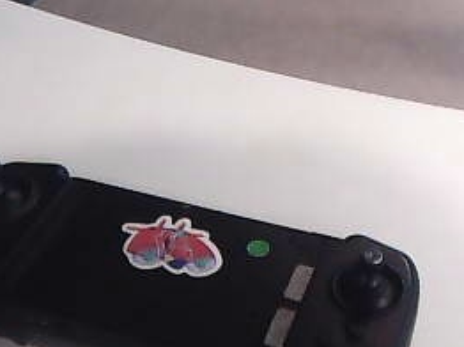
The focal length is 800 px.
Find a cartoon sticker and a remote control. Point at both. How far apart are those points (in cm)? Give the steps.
Cartoon sticker: pixel (177, 248), depth ≈ 36.1 cm
Remote control: pixel (293, 316), depth ≈ 33.1 cm
Gap in the image plane ≈ 5.8 cm
Depth gap = 36.1 - 33.1 = 3.0 cm
Total distance = √(gap in the image plane² + depth gap²) = √(5.8² + 3.0²) = 6.5 cm
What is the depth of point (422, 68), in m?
1.704
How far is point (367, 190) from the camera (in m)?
0.425
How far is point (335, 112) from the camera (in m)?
0.470
